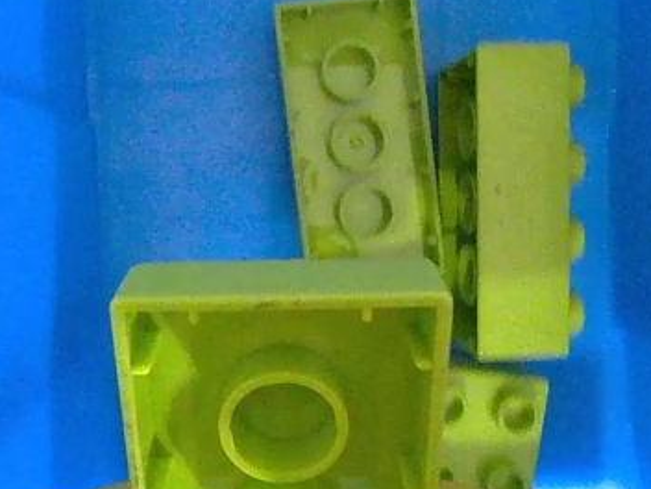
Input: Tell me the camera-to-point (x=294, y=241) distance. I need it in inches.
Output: Approximately 6.8 inches.
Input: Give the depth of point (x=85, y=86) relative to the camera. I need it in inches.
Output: Approximately 6.3 inches.
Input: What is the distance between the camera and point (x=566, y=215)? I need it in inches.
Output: Approximately 5.9 inches.
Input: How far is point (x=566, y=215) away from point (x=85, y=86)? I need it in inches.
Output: Approximately 4.2 inches.
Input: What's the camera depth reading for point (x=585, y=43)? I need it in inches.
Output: Approximately 7.0 inches.
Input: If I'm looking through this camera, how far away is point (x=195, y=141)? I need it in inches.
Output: Approximately 6.7 inches.
